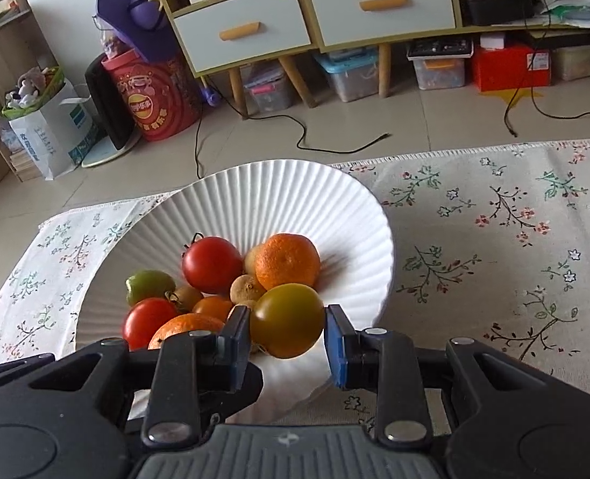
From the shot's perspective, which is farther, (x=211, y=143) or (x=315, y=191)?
(x=211, y=143)

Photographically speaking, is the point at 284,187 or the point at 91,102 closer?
the point at 284,187

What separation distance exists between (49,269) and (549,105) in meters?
1.124

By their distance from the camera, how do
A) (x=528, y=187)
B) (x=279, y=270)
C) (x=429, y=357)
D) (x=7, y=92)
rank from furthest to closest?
(x=7, y=92) > (x=528, y=187) > (x=279, y=270) > (x=429, y=357)

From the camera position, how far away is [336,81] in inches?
43.51

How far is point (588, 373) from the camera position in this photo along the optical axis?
0.528 feet

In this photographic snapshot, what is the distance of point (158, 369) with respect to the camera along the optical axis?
78 mm

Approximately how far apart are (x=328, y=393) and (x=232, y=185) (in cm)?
17.5

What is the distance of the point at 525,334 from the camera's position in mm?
193

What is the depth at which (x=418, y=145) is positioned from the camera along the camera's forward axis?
35.56 inches

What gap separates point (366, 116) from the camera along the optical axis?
1058 millimetres

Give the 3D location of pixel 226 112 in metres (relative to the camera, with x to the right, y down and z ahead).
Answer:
(-0.236, -0.437, 1.315)

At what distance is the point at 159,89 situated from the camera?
48.18 inches

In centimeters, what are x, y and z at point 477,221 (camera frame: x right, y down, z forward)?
(12.8, -1.2, 26.1)

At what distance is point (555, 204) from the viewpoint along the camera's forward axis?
0.806 feet

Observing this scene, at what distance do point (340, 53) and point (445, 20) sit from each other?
13.05 inches

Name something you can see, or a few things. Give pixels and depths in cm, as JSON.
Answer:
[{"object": "floral cloth", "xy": [559, 244], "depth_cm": 22.4}, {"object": "yellow-green tomato", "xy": [288, 320], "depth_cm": 13.5}]

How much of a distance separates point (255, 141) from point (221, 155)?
106 mm
